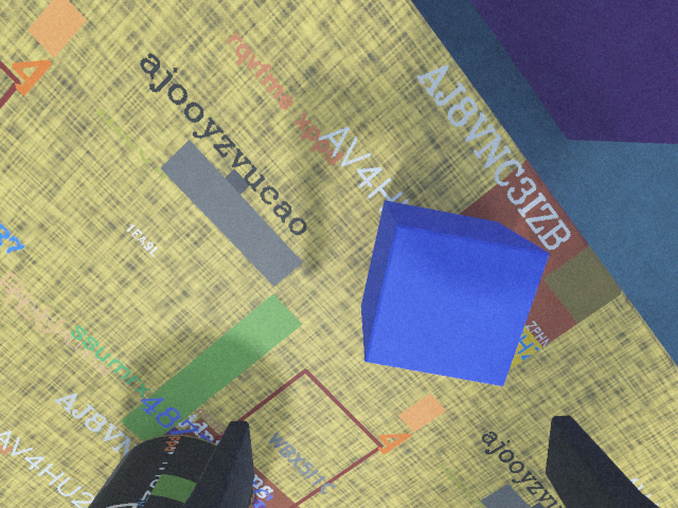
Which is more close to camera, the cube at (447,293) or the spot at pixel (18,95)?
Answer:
the cube at (447,293)
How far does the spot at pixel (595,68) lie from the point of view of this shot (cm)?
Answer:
~63.6 cm
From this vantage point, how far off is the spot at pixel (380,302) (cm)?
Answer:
~12.3 cm
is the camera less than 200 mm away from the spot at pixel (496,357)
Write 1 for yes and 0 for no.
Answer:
1
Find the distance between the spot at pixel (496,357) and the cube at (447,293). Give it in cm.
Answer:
~2.6 cm
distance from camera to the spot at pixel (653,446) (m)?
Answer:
~0.187 m
